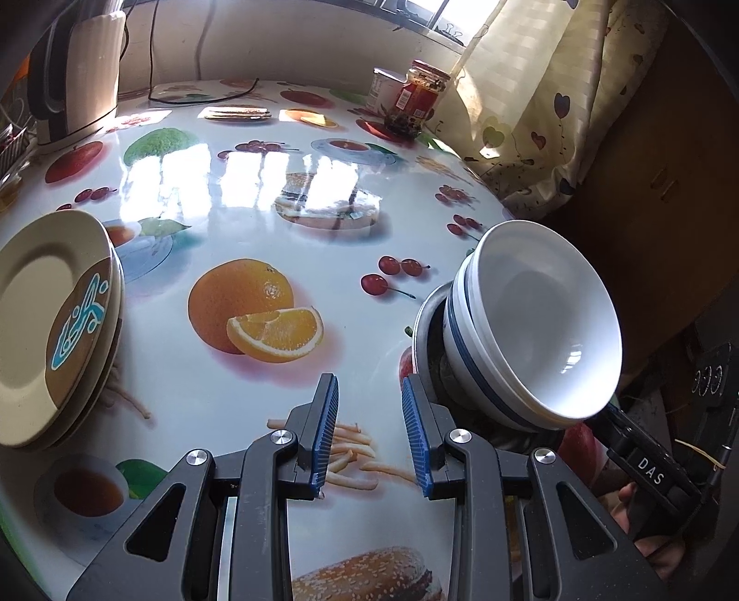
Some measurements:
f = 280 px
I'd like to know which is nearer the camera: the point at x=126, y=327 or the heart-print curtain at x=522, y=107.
the point at x=126, y=327
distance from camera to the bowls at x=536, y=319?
15.5 centimetres
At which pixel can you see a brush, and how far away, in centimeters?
not visible
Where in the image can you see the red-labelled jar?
x=418, y=97
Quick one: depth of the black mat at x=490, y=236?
not in view
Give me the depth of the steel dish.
14.3 centimetres
